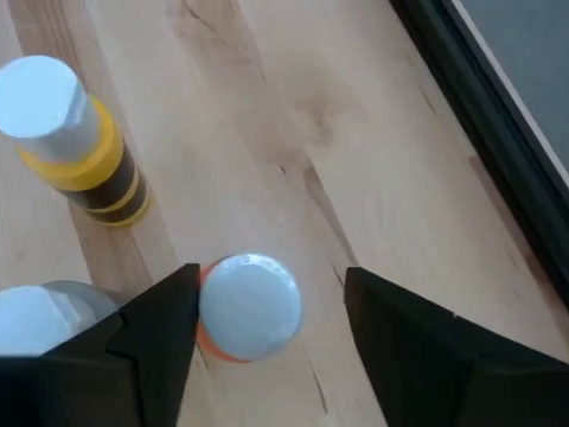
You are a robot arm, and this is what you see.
If we want the orange bottle at pixel (247, 307) and the yellow-and-black bottle at pixel (71, 140) less likely to touch, which way should the orange bottle at pixel (247, 307) be nudged sideways in the picture, left or right?
Answer:
right
If the yellow-and-black bottle at pixel (71, 140) and the orange bottle at pixel (247, 307) traded places in a tray, with the yellow-and-black bottle at pixel (71, 140) moving to where the orange bottle at pixel (247, 307) is, which way in the image would the yellow-and-black bottle at pixel (71, 140) move, left or right?
Answer:
right
